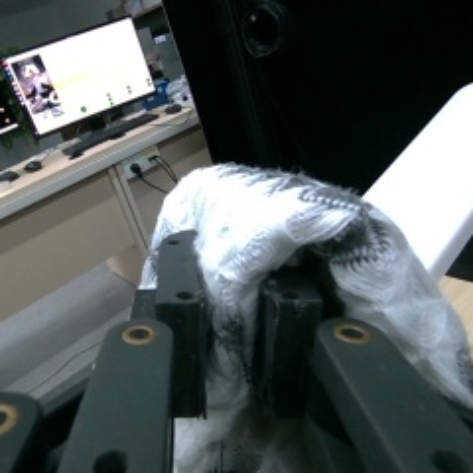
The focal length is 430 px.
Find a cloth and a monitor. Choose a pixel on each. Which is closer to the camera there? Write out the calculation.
Cloth: at (316, 211), depth ≈ 8.0 cm
Monitor: at (75, 75), depth ≈ 187.7 cm
Compare the depths: 8.0 < 187.7
Closer to the camera: cloth
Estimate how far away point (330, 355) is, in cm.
6.5
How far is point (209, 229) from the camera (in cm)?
9.6
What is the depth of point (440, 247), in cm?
12.0
